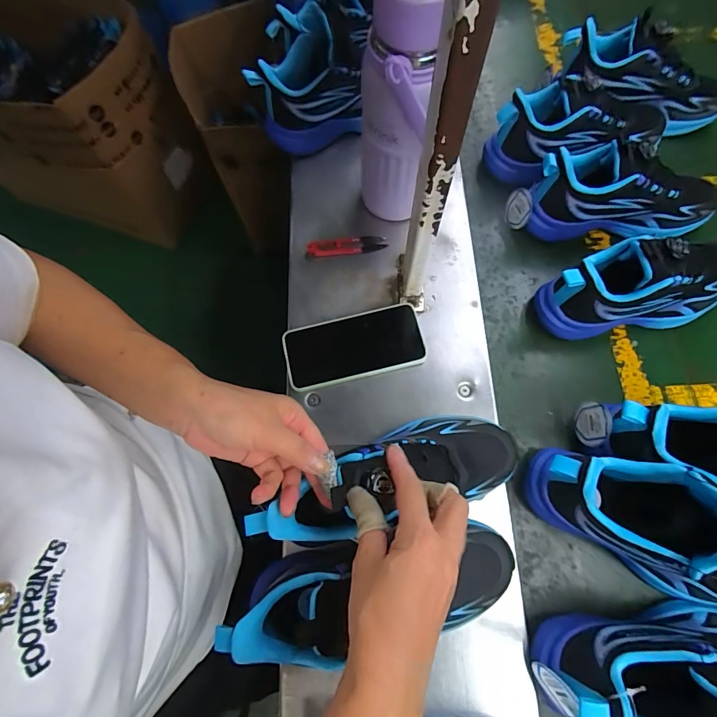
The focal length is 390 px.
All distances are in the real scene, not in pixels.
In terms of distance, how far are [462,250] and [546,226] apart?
112 millimetres

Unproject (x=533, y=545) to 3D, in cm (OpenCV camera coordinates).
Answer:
(18.6, 19.9, 41.6)

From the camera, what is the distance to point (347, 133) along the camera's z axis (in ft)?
1.820

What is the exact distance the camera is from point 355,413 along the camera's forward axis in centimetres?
45.0

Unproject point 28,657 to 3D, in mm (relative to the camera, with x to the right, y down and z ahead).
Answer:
(-154, 139, 182)

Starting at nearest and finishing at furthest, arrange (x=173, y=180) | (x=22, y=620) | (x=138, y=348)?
(x=22, y=620) → (x=138, y=348) → (x=173, y=180)

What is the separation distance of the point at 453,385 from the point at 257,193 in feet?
2.789

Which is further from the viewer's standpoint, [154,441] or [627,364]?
[627,364]

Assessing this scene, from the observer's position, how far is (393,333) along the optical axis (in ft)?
1.495

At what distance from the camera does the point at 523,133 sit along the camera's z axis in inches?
19.50

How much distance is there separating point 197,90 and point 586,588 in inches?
55.58

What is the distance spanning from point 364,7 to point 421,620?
0.666 meters

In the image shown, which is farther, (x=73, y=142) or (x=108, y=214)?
(x=108, y=214)

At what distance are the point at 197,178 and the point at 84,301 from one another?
1.173 metres

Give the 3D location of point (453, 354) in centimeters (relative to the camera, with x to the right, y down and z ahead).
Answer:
(11.2, -0.5, 46.2)

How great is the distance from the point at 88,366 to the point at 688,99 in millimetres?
787

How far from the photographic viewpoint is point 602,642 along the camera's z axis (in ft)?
1.092

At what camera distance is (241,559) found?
412 mm

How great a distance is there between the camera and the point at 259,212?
1.123m

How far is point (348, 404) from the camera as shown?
0.453 m

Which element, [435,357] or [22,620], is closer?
[22,620]

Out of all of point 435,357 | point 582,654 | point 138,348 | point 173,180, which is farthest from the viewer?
point 173,180

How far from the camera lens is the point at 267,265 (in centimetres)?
127.9
